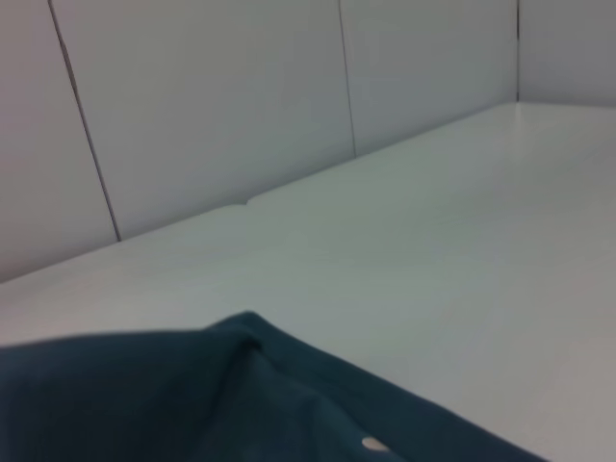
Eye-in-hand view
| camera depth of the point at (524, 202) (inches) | 24.4 |
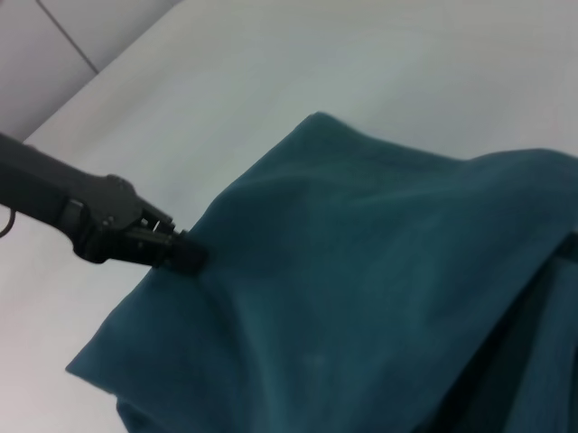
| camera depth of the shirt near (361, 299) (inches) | 12.3 |
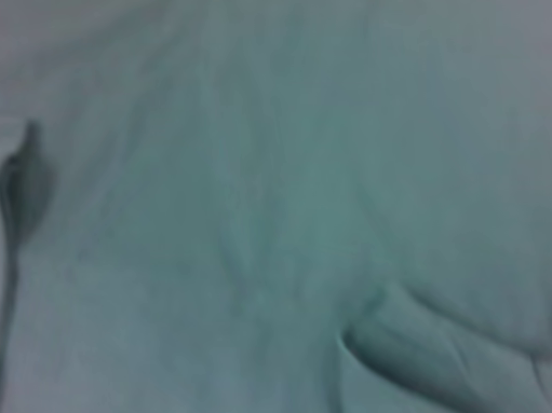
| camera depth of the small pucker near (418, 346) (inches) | 10.3 |
